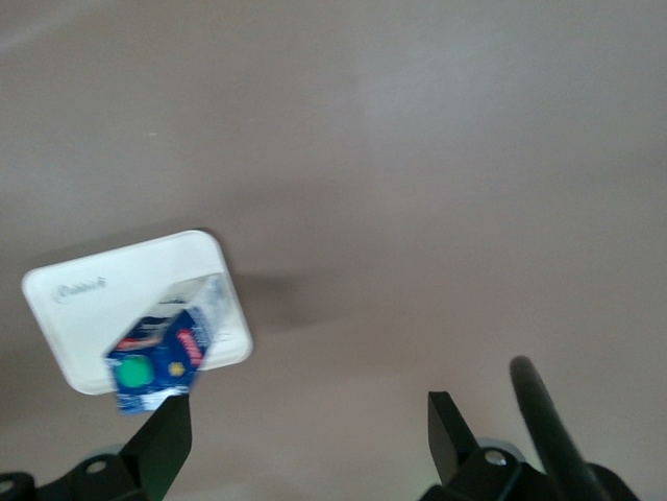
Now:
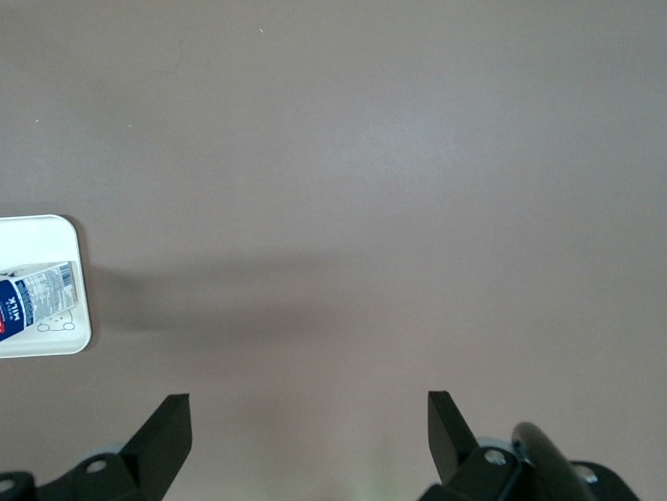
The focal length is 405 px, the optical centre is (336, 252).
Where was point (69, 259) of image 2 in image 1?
[214, 271]
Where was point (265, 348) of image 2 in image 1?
[426, 322]
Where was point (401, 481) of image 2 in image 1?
[574, 424]
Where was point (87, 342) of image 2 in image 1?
[249, 348]
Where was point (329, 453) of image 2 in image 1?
[501, 410]
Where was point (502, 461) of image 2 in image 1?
on the gripper
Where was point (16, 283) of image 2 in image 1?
[190, 310]
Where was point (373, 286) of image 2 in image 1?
[533, 241]
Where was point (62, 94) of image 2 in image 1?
[172, 99]
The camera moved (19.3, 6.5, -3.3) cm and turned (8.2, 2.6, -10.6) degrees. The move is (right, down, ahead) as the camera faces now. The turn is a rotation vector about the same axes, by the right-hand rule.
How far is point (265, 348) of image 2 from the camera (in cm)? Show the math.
Match in image 1: (426, 322)
Lens distortion: small
Without the rotation = (426, 322) rotated by (-8.2, -2.6, 10.6) degrees = (390, 397)
Parallax in x = 390 − 265 = 125 px
Pixels from centre = 390 − 336 = 54 px
Depth = (focal length × move right − pixels from centre × move ahead) / parallax = (405 × 19.3 − 54 × (-3.3)) / 125 = (7816.5 − (-178.2)) / 125 = 7994.7 / 125 = 64.0 cm
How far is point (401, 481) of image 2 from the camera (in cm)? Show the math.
Match in image 1: (574, 424)
Lens distortion: small
Without the rotation = (574, 424) rotated by (-8.2, -2.6, 10.6) degrees = (526, 535)
Parallax in x = 526 − 401 = 125 px
Pixels from centre = 526 − 336 = 190 px
Depth = (focal length × move right − pixels from centre × move ahead) / parallax = (405 × 19.3 − 190 × (-3.3)) / 125 = (7816.5 − (-627)) / 125 = 8443.5 / 125 = 67.5 cm
